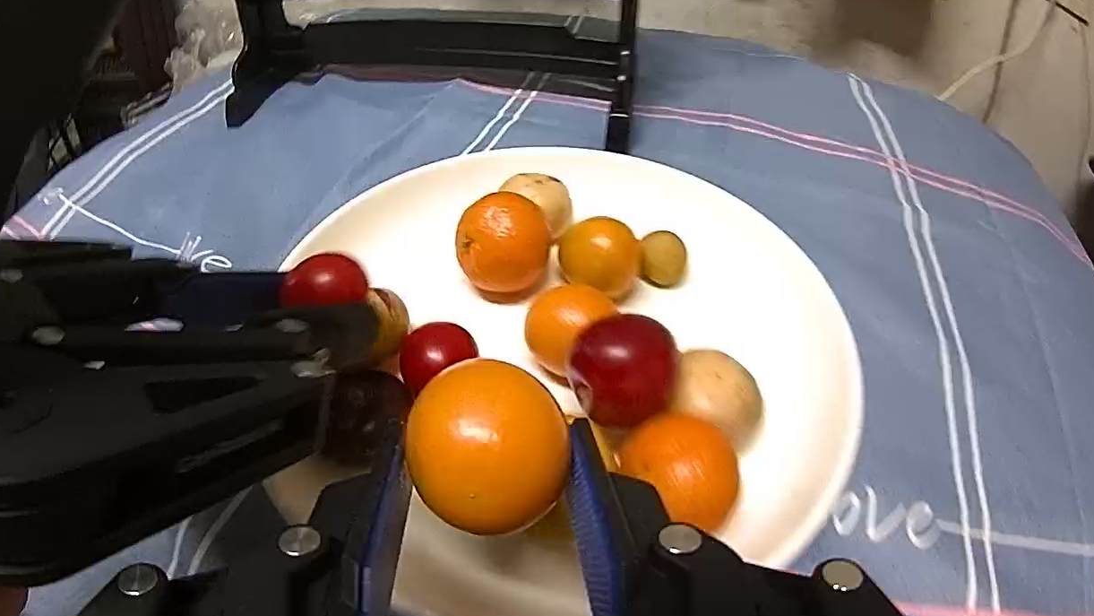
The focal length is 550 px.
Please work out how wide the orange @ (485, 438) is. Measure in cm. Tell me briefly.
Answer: The true width of the orange @ (485, 438) is 3.2 cm.
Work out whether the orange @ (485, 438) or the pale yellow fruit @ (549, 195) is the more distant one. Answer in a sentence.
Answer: From the camera's viewpoint, the farther of the orange @ (485, 438) and the pale yellow fruit @ (549, 195) is the pale yellow fruit.
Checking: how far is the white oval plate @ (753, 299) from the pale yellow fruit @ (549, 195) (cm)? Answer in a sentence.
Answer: Between the white oval plate @ (753, 299) and the pale yellow fruit @ (549, 195), the distance is 11.4 cm.
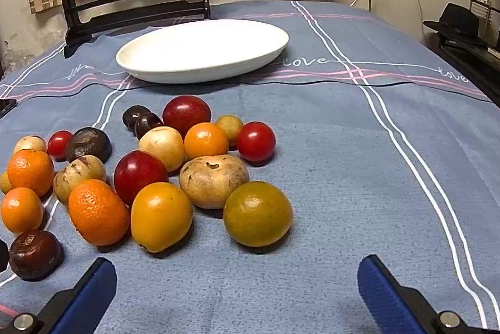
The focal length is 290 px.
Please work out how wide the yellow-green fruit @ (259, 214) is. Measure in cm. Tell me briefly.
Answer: The true width of the yellow-green fruit @ (259, 214) is 3.8 cm.
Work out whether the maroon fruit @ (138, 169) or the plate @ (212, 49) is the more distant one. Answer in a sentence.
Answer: From the camera's viewpoint, the farther of the maroon fruit @ (138, 169) and the plate @ (212, 49) is the plate.
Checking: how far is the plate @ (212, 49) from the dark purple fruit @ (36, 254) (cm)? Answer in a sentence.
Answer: Between the plate @ (212, 49) and the dark purple fruit @ (36, 254), the distance is 39.3 cm.
